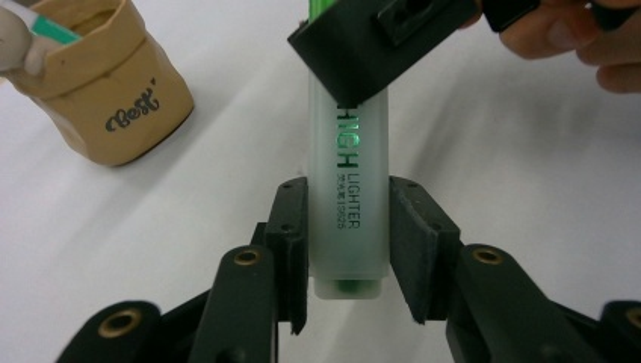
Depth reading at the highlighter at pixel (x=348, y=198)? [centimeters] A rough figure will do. 8cm
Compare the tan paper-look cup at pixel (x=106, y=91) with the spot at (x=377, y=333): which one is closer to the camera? the spot at (x=377, y=333)
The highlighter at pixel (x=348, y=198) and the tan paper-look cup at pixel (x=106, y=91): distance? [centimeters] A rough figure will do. 16cm
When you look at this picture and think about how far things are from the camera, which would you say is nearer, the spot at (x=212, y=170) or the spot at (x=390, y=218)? the spot at (x=390, y=218)
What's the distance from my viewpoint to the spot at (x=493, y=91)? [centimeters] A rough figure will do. 19cm
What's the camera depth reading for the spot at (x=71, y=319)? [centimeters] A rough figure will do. 16cm
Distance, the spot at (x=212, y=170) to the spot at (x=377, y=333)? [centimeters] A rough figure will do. 13cm
